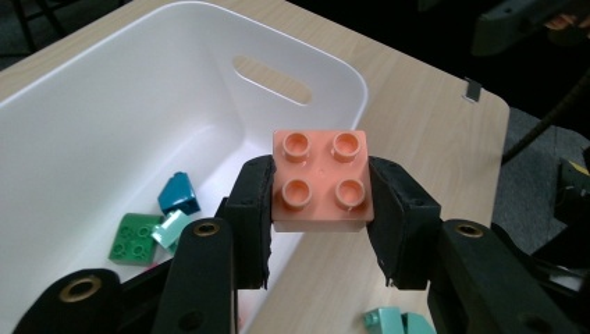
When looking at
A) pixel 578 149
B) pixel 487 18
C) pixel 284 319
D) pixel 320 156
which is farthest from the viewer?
pixel 578 149

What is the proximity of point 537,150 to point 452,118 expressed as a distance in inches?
48.52

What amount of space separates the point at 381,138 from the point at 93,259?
0.341 meters

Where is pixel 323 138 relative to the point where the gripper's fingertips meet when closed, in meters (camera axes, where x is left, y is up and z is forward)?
(0.001, 0.016, -0.019)

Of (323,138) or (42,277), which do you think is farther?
(42,277)

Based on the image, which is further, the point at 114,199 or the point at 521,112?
the point at 521,112

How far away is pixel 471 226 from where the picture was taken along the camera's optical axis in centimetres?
6.0

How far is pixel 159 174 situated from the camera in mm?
315

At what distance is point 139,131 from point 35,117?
0.302ft

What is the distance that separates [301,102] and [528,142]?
0.289 metres

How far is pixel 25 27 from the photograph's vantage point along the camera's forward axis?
3.640 feet

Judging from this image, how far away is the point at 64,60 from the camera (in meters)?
0.396

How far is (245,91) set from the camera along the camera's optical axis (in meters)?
0.306

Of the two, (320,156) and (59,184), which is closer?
(320,156)

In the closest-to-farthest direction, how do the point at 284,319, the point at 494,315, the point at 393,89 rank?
1. the point at 494,315
2. the point at 284,319
3. the point at 393,89

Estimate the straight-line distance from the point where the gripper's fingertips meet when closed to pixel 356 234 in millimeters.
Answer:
222

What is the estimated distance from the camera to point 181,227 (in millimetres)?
260

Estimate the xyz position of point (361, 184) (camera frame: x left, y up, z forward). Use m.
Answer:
(-0.018, -0.005, 0.084)

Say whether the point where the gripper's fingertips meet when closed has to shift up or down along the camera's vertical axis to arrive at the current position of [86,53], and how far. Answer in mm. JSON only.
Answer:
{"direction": "up", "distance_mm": 84}

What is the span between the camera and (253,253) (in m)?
0.068

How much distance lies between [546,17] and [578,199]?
1.434 metres

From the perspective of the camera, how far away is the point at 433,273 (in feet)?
0.213

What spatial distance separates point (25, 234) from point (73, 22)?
5.388ft

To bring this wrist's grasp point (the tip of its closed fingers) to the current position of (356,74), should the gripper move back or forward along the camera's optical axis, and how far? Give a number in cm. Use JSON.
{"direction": "forward", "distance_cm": 11.2}

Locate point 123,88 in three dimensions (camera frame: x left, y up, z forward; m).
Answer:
(0.138, 0.063, 0.241)

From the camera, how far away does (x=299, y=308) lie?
0.272 meters

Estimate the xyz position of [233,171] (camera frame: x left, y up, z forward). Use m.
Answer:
(0.068, -0.005, 0.332)
